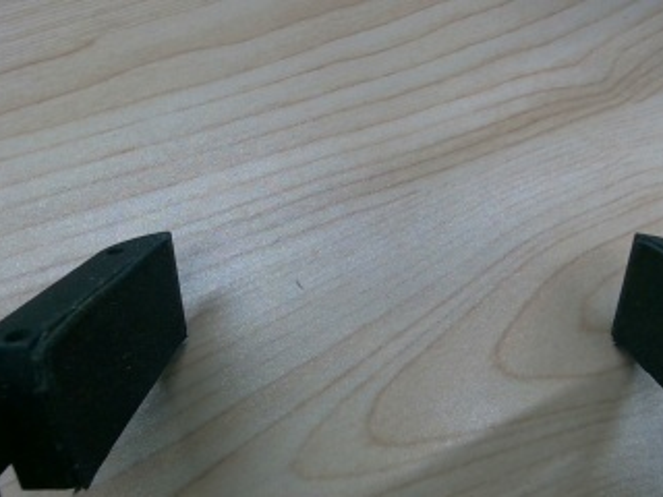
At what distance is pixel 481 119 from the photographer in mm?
117

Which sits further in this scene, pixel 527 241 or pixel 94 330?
pixel 527 241

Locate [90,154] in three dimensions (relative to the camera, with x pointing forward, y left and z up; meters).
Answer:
(0.119, 0.061, 0.024)

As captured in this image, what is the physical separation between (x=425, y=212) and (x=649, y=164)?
0.060 meters

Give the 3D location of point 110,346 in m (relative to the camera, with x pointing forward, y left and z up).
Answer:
(0.067, 0.032, -0.014)

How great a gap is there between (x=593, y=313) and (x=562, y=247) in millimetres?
16

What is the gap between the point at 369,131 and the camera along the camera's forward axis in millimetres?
117

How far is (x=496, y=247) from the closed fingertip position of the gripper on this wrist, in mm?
25

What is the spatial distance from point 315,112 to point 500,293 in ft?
0.217

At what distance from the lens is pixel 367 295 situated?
9.9 centimetres

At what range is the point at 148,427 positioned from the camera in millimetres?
90

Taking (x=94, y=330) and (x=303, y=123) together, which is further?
(x=303, y=123)

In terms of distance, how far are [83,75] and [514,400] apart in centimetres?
13.9

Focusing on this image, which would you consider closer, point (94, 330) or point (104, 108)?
point (94, 330)

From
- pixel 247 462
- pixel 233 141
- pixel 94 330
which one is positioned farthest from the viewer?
pixel 233 141

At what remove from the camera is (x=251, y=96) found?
0.407 feet

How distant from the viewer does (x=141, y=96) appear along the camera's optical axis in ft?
0.413

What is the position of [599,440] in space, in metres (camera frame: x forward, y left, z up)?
(0.084, -0.052, -0.037)

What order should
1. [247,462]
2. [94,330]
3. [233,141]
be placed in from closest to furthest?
[94,330], [247,462], [233,141]

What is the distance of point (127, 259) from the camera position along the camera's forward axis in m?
0.074

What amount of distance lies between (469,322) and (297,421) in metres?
0.041

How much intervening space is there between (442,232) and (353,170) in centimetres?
2.7

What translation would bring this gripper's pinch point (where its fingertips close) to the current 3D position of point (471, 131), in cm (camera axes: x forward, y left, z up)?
(0.3, -1.9, 3.8)

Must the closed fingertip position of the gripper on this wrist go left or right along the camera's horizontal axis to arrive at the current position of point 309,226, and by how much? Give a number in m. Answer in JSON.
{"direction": "left", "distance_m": 0.023}

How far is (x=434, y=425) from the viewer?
0.286ft

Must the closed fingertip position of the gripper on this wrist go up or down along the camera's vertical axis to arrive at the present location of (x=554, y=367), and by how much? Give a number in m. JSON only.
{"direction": "down", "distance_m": 0.017}

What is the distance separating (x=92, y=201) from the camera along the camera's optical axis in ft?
0.370
